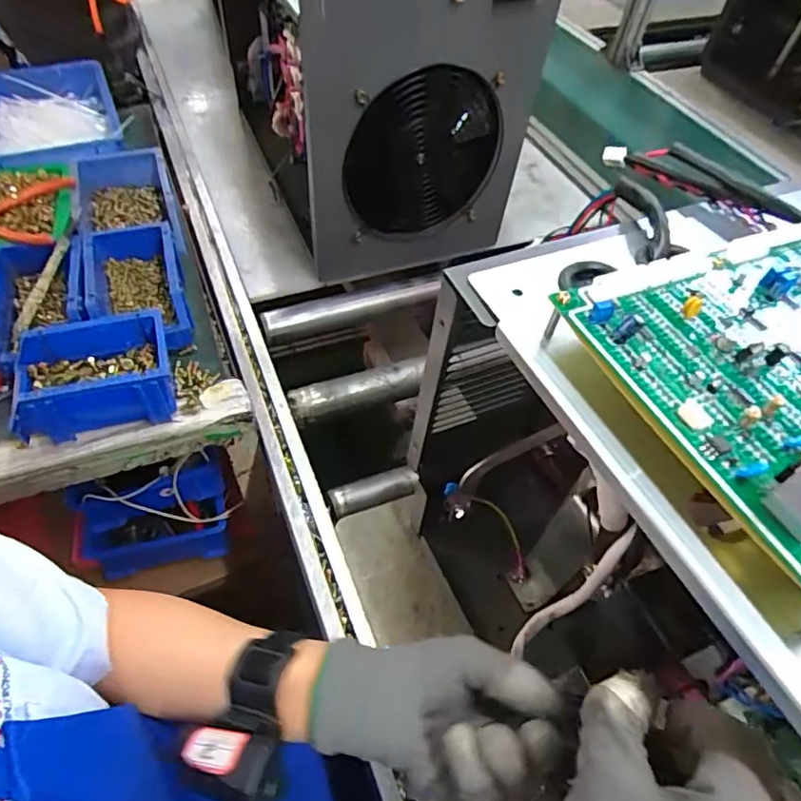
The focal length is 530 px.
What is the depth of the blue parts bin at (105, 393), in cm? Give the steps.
Edge pixels: (12, 393), (170, 364)
Actual size ≈ 17.0 cm
Apparent size = √((170 - 12)² + (393 - 364)²) = 161 px
Depth = focal length × actual size / apparent size = 530 × 17.0 / 161 = 56.0 cm
